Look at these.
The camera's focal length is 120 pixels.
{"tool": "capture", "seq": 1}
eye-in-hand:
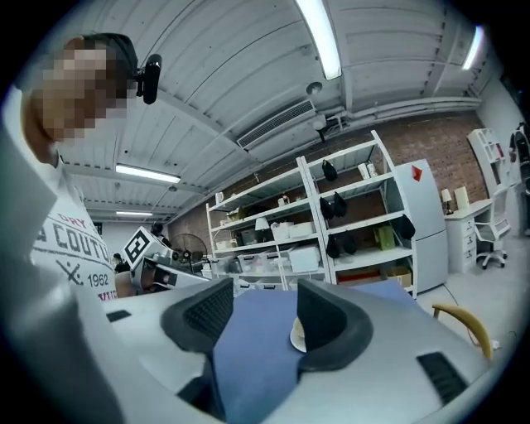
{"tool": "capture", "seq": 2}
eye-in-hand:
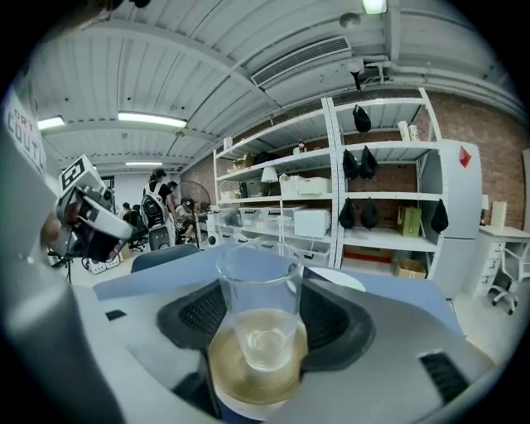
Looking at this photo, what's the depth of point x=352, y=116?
Around 0.91m
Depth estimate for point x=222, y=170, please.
Around 3.01m
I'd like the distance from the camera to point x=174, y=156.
Around 3.68m
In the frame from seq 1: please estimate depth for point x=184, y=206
Around 4.20m
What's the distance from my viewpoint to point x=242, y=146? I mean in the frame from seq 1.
Around 1.85m
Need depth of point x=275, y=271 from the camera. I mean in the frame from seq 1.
Around 1.58m
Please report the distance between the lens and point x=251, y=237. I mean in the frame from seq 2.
Around 1.82m
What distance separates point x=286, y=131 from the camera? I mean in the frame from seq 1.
Around 1.65m
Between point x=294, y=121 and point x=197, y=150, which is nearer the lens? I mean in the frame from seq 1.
Point x=294, y=121
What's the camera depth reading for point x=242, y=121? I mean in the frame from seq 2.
Around 2.41m
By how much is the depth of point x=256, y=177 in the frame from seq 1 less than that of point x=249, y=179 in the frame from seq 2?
0.33m
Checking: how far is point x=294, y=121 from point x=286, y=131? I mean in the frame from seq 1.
Around 0.19m
